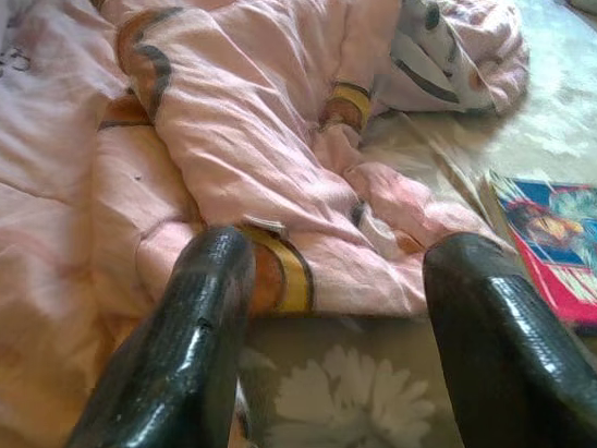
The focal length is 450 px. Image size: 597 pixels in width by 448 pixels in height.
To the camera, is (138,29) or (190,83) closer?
(190,83)

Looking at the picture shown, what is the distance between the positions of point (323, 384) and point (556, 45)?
2.459 ft

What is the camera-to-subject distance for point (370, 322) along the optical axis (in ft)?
0.898

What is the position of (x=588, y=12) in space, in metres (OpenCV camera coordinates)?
(0.600, -0.437, 0.895)

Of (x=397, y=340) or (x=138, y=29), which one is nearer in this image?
(x=397, y=340)

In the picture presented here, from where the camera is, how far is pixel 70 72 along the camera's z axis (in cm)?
37.0

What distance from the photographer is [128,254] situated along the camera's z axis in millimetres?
213

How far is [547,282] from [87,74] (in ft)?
1.299

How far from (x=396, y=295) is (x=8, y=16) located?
45.0cm

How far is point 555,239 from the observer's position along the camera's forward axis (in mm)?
353

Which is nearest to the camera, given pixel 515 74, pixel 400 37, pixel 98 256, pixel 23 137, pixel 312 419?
pixel 98 256

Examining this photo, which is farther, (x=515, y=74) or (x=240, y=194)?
(x=515, y=74)

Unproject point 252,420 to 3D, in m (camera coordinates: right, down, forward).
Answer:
(-0.028, 0.116, 0.258)

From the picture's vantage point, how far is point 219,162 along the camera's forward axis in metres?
0.244

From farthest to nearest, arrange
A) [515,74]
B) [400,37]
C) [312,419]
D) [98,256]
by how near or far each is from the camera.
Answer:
[515,74]
[400,37]
[312,419]
[98,256]

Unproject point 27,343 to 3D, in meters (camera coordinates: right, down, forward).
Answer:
(-0.135, 0.060, 0.218)

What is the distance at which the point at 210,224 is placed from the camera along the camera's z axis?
234 mm

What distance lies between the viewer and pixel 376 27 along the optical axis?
14.74 inches

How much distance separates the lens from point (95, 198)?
0.808 feet

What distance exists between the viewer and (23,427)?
21.3cm

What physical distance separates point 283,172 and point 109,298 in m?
0.117

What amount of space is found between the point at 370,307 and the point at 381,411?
0.242 ft

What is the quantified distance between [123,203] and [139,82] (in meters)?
0.103
